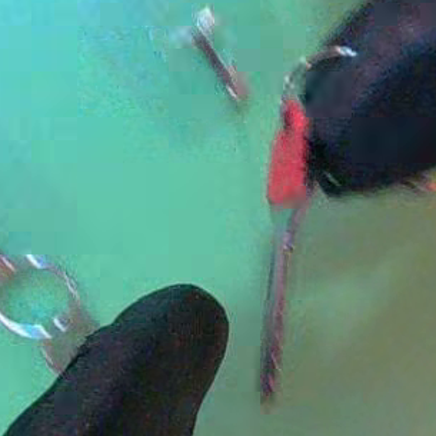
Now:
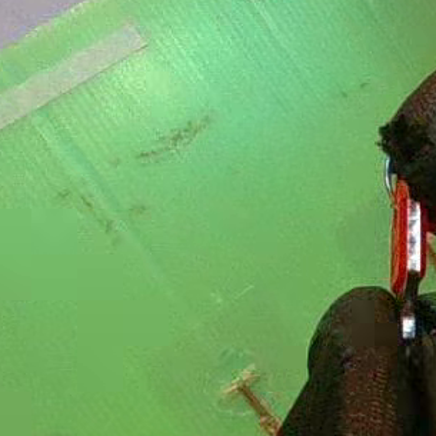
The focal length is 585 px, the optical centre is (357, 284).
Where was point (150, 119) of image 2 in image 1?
out of view
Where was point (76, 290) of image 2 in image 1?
out of view
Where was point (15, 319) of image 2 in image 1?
out of view
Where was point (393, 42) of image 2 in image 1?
out of view
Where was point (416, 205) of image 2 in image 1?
on the gripper
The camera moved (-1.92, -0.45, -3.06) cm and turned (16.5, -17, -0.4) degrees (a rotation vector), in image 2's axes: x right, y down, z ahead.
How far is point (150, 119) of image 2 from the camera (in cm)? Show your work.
Match in image 1: out of view, so can't triangulate
Depth by eye ≈ 20.3 cm
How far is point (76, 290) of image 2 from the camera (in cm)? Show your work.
Match in image 1: out of view, so can't triangulate
Depth by eye ≈ 19.7 cm
